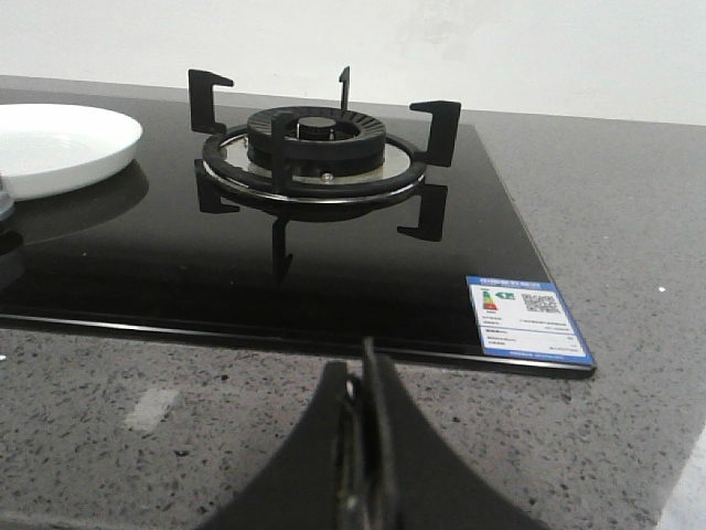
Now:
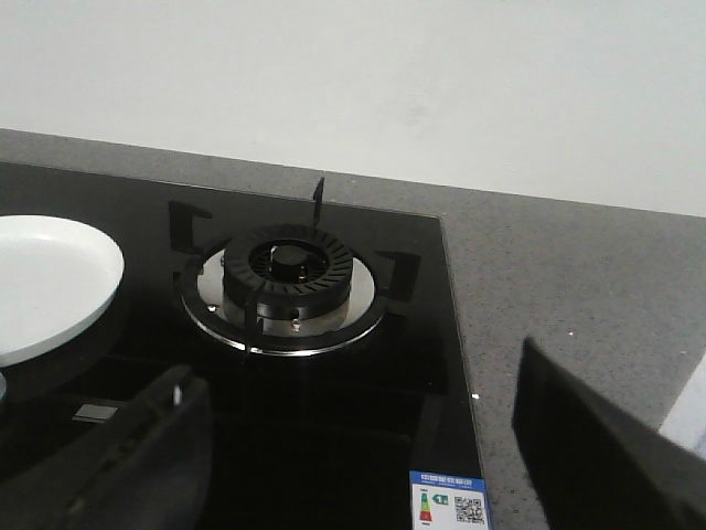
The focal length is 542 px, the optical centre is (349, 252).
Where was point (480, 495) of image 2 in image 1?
[551, 293]
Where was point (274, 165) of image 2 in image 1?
[296, 97]
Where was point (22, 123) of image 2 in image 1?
[44, 68]
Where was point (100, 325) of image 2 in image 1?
[118, 181]
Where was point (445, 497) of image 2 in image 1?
[510, 294]
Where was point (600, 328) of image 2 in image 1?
[663, 195]
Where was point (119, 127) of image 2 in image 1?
[140, 66]
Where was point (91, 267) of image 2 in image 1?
[108, 143]
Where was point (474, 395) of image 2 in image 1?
[531, 235]
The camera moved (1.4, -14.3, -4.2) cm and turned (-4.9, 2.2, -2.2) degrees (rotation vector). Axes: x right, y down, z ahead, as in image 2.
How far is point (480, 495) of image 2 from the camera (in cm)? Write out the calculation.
Same point in image 1: (551, 293)
Lens distortion: small
Without the rotation = (551, 293) rotated by (4.9, -2.2, 2.2) degrees = (526, 254)
Shift in y = 254 - 495 = -241 px
Pixels from centre = 254 - 252 = 2 px
Depth = (focal length × move down - pixels from centre × move ahead) / shift = (542 × (-14.3) - 2 × (-4.2)) / (-241) = (-7750.6 - (-8.4)) / (-241) = -7742.2 / (-241) = 32.1 cm
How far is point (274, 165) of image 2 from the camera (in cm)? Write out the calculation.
Same point in image 1: (296, 97)
Lens distortion: small
Without the rotation = (296, 97) rotated by (4.9, -2.2, 2.2) degrees = (280, 42)
Shift in y = 42 - 165 = -123 px
Pixels from centre = 42 - 252 = -210 px
Depth = (focal length × move down - pixels from centre × move ahead) / shift = (542 × (-14.3) - (-210) × (-4.2)) / (-123) = (-7750.6 - 882) / (-123) = -8632.6 / (-123) = 70.2 cm
